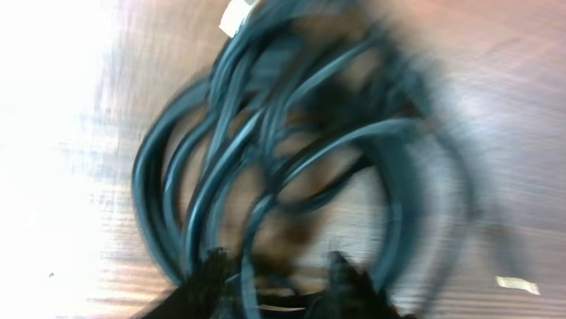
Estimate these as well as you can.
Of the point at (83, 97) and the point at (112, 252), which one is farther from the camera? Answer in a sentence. The point at (112, 252), it's more distant.
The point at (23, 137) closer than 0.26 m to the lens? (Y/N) Y
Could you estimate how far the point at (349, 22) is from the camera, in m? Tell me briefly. Approximately 0.121 m.
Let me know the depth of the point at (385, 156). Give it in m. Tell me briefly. Roughly 0.140 m.
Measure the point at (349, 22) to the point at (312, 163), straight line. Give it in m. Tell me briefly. About 0.059 m, straight-line.
